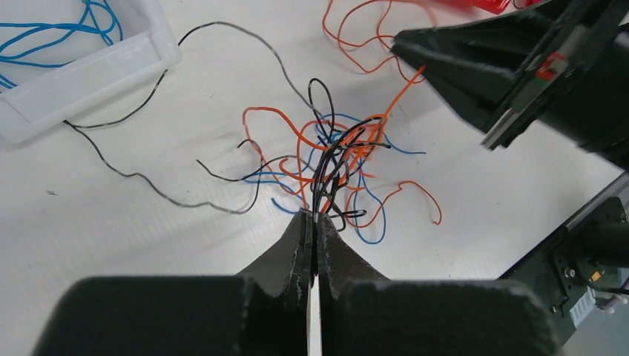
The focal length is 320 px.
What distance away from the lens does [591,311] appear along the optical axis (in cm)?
45.6

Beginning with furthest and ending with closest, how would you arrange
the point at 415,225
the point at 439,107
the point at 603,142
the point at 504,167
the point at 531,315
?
the point at 504,167 → the point at 439,107 → the point at 415,225 → the point at 603,142 → the point at 531,315

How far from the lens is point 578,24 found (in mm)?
177

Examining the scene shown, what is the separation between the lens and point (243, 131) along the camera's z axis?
0.921 ft

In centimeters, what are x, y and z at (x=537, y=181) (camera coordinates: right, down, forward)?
(30.3, -0.4, 43.3)

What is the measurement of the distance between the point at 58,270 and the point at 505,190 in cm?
46.6

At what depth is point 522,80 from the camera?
175 mm

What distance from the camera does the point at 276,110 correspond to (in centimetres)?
29.5

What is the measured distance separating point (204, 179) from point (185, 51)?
0.111m

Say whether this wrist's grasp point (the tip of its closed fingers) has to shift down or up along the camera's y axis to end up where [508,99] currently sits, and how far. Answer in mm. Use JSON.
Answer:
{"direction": "up", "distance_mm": 69}

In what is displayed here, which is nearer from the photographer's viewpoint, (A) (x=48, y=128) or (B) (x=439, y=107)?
(A) (x=48, y=128)

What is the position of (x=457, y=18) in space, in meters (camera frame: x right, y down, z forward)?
(0.176, -0.210, 0.397)

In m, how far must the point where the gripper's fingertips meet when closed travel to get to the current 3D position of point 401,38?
0.145

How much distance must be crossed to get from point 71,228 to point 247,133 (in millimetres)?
149

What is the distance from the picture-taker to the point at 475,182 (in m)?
0.386

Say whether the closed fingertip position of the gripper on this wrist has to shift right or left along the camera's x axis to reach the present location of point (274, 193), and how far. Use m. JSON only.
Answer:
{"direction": "left", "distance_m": 0.039}

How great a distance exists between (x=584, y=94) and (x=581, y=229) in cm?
38.5

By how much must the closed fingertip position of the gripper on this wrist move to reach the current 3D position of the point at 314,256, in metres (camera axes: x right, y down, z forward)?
(0.000, 0.004, -0.051)

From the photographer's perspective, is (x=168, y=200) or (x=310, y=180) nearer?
(x=168, y=200)

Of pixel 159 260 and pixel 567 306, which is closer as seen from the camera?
pixel 159 260

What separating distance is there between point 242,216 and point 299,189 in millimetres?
58

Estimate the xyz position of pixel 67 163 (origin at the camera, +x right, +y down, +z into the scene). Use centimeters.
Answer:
(-18.3, -1.5, 22.8)

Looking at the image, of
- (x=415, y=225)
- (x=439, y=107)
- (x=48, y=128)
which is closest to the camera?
(x=48, y=128)

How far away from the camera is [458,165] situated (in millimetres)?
377

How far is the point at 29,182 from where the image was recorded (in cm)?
21.8

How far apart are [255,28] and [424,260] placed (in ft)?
0.963

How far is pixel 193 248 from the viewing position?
0.256 meters
